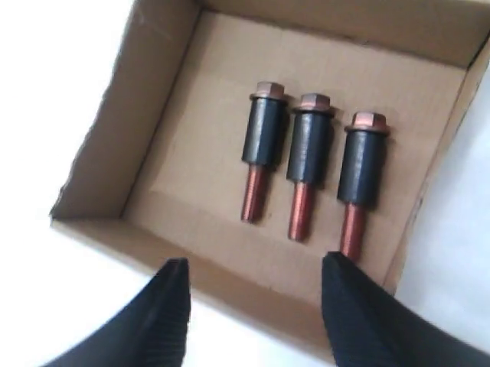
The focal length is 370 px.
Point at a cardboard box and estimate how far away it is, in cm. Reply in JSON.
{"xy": [151, 193], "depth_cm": 21.7}
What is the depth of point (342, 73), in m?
0.194
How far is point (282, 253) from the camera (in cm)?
19.2
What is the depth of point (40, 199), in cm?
24.1
